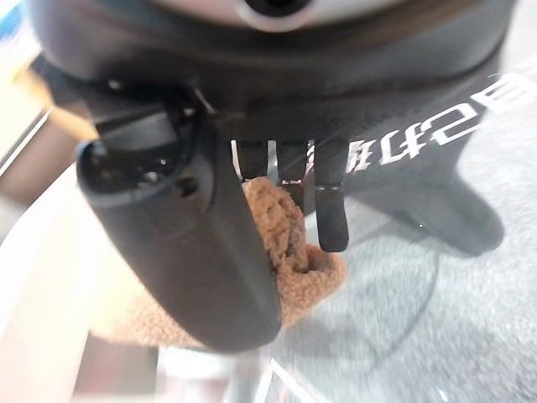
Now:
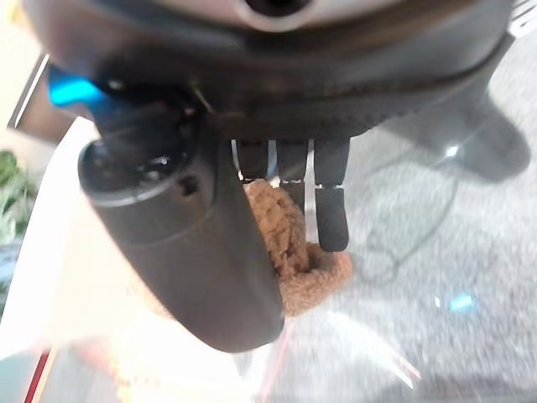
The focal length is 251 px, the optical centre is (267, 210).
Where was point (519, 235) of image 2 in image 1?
[511, 311]
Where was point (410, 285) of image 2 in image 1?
[410, 373]
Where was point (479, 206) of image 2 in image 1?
[464, 280]
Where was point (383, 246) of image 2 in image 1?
[374, 326]
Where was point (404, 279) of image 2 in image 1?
[401, 366]
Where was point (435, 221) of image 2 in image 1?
[423, 296]
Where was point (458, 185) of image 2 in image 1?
[439, 258]
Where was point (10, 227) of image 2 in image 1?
out of view
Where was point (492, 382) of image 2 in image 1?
out of view
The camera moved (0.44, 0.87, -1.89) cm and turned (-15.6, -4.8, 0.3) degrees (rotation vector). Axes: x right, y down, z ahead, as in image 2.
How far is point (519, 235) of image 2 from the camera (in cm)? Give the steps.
In image 1: (511, 311)
Lens distortion: small
Corrected for the turn = (511, 311) rotated by (15.6, 4.8, -0.3) degrees = (536, 242)
Shift in x = 536 - 519 = 17 px
Pixels from centre = 536 - 267 = 269 px
Depth = (focal length * move right - pixels from centre * move ahead) / shift = (251 * 0.44 - 269 * (-1.89)) / 17 = (110.44 - (-508.41)) / 17 = 618.85 / 17 = 36.4 cm
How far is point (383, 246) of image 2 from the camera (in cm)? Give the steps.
In image 1: (374, 326)
Lens distortion: small
Corrected for the turn = (374, 326) rotated by (15.6, 4.8, -0.3) degrees = (390, 253)
Shift in x = 390 - 383 = 7 px, too small to triangulate
Depth by eye ≈ 46.9 cm
